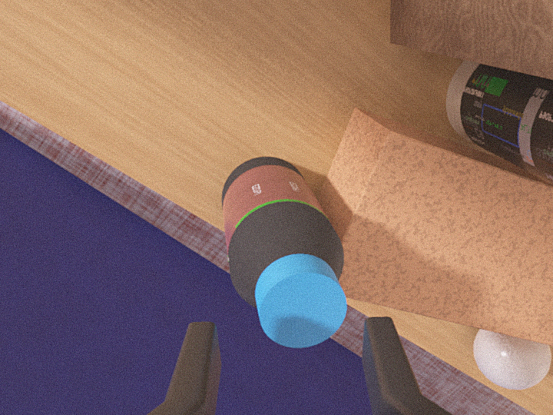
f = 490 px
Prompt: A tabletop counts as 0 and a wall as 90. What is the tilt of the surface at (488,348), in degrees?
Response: roughly 79 deg

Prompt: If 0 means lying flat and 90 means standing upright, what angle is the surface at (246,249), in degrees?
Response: roughly 64 deg

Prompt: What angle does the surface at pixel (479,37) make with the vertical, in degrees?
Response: roughly 0 deg

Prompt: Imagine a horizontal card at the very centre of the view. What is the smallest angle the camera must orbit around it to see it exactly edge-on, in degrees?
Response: roughly 66 deg

